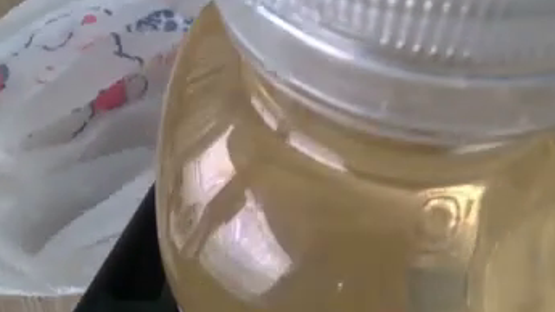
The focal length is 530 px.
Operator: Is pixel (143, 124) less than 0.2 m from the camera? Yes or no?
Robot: No
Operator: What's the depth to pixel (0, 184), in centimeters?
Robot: The depth is 33.3 cm.
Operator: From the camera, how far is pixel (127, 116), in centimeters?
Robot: Depth: 38.5 cm.
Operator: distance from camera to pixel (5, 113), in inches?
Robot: About 13.2 in.
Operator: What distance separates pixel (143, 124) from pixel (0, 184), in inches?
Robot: I get 4.0 in.
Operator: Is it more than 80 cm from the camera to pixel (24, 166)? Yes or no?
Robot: No
